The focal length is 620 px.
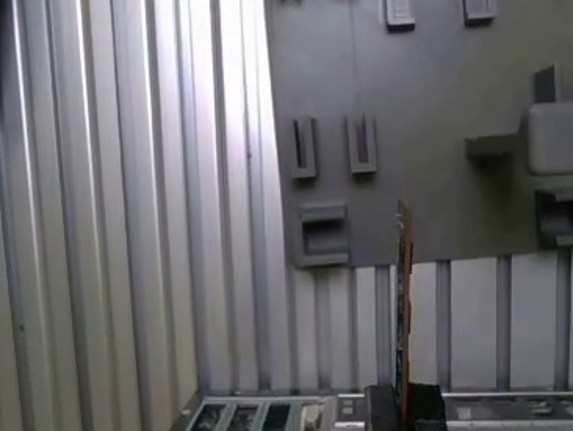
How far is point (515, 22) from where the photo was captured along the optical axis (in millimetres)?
365

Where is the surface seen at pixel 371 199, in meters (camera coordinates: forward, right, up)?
(0.384, 0.054, 0.010)

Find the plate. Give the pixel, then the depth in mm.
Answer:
(431, 65), 372 mm

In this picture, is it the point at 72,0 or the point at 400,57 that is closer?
the point at 400,57

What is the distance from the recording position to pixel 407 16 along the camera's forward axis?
1.190 feet

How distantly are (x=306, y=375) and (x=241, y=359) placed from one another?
0.142 feet

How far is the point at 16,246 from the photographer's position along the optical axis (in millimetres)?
416

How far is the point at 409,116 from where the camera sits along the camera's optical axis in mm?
376

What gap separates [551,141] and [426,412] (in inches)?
5.71

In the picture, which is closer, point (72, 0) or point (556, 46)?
point (556, 46)

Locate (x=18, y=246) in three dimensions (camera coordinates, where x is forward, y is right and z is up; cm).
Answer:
(41.5, -17.1, -2.1)

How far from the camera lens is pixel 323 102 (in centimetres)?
38.0

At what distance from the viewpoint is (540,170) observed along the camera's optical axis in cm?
23.9

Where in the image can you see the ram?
(401, 292)

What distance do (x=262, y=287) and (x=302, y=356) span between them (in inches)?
2.08

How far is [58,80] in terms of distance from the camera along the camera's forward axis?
1.331ft

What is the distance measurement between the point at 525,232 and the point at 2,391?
0.357 meters

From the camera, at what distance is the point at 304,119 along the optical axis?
14.44 inches

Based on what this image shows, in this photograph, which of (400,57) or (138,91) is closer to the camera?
(400,57)
